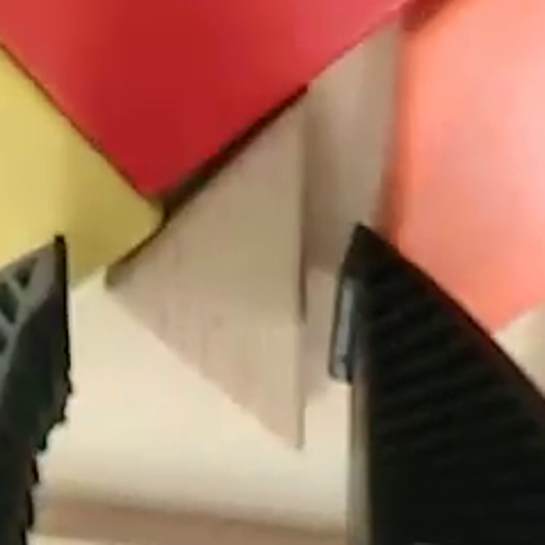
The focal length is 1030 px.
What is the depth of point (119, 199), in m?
0.115
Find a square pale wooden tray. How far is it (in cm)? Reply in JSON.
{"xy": [183, 507], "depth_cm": 14.0}
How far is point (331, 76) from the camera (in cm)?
11.0
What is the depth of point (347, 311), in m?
0.112
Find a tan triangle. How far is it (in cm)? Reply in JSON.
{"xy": [213, 283], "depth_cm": 11.7}
